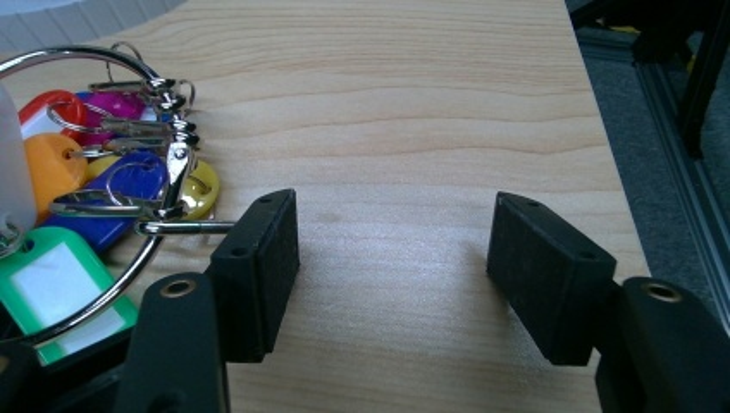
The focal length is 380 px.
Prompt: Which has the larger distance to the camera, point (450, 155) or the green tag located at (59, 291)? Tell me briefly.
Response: Point (450, 155) is farther.

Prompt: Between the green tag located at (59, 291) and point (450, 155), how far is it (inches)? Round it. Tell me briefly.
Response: Around 5 in.

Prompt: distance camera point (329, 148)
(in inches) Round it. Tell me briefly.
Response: The depth is 5 in.

